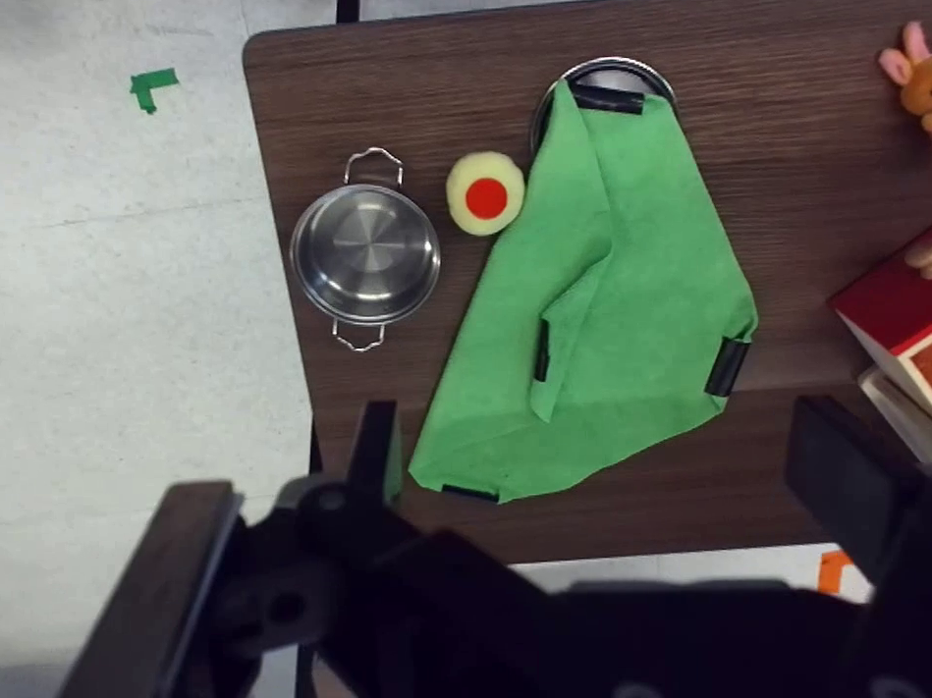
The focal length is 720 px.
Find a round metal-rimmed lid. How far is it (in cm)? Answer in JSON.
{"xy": [620, 74], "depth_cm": 47.9}
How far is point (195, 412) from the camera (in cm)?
147.3
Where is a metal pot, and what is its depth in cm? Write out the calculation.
Pixel: (366, 253)
Edges: (334, 189), (399, 320)
Apparent size = √((399 − 334)² + (320 − 189)²) = 146 px
Real size ≈ 10.2 cm
Distance from the camera = focal length × real size ÷ apparent size = 720 × 10.2 ÷ 146 = 50.3 cm
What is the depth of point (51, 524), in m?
1.611
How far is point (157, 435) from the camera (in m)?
1.498
